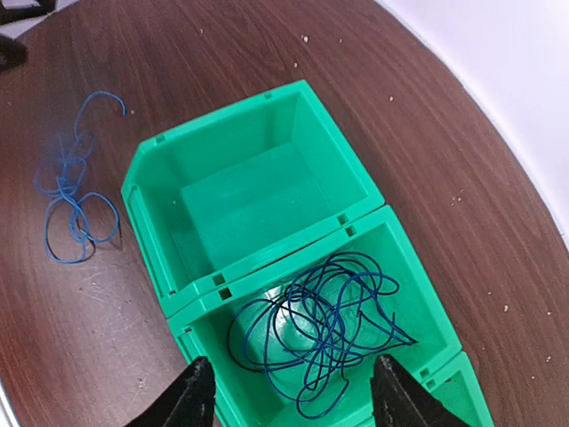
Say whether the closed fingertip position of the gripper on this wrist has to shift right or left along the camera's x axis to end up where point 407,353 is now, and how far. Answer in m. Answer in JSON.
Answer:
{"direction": "right", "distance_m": 0.089}

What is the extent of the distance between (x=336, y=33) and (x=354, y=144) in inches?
7.31

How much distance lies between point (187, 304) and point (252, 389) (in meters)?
0.10

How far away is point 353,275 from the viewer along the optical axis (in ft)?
0.78

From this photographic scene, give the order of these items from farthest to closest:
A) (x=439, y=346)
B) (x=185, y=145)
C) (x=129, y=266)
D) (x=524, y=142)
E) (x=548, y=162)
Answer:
1. (x=524, y=142)
2. (x=548, y=162)
3. (x=129, y=266)
4. (x=185, y=145)
5. (x=439, y=346)

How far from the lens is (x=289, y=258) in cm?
18.5

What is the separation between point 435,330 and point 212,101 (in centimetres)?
30.5

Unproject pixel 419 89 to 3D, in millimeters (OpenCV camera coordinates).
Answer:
(169, -158, 346)

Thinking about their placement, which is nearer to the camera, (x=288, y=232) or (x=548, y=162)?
(x=288, y=232)

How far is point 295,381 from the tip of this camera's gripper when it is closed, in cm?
16.3

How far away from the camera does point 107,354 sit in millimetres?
221

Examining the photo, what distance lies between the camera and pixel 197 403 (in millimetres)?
77

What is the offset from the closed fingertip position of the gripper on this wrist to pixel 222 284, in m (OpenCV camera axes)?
(-0.042, -0.010, 0.086)

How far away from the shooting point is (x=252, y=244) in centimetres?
26.4

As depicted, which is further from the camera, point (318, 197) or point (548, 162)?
point (548, 162)

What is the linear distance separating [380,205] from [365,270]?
70mm

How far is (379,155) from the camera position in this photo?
30.7cm

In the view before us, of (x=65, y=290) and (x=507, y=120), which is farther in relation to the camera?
(x=507, y=120)

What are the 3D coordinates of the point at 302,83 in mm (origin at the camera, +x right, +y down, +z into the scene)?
(11, -104, 231)

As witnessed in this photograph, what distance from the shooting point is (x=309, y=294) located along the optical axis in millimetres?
249

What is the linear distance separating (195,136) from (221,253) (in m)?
0.10

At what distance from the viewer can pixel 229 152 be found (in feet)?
0.86

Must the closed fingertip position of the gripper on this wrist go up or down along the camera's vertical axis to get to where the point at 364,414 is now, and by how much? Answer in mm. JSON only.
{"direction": "down", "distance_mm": 74}

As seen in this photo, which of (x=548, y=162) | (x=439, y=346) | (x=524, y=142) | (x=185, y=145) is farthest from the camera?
(x=524, y=142)

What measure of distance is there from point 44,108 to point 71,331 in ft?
0.94

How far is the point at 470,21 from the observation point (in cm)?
31.3

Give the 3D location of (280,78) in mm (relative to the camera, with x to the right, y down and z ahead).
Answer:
(-10, -154, 329)
